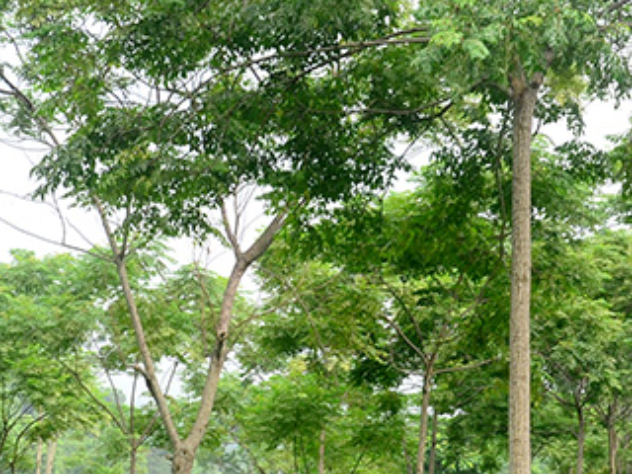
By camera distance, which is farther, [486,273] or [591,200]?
[591,200]

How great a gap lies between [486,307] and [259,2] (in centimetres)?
572

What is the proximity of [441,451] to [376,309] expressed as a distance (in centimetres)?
834

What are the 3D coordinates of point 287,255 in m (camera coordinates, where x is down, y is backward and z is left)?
(0.25, -13.36, 0.39)

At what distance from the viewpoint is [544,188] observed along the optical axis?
11.5 m

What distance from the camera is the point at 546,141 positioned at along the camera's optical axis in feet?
44.3

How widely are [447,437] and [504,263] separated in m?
9.49

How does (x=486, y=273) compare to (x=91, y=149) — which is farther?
(x=486, y=273)

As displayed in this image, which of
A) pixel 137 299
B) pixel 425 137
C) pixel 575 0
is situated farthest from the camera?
pixel 137 299

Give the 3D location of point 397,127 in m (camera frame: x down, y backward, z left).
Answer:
(-1.17, -10.58, -0.87)

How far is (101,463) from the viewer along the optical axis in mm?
32940

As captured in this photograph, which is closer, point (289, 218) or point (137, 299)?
point (289, 218)

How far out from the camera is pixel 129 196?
33.0 feet

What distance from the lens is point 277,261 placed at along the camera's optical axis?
14.9 metres

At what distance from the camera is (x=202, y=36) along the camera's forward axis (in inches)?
370

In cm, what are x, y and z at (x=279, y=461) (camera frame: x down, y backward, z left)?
(484, -2147, 80)

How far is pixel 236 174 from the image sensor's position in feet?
33.7

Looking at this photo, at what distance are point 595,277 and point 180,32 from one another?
748cm

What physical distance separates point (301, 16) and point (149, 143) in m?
2.15

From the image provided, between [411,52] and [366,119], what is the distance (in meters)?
0.84

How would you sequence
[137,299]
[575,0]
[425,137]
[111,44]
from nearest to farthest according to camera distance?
[575,0] < [111,44] < [425,137] < [137,299]

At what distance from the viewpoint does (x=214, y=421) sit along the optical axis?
18285 millimetres

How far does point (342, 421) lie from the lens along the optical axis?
17144 millimetres
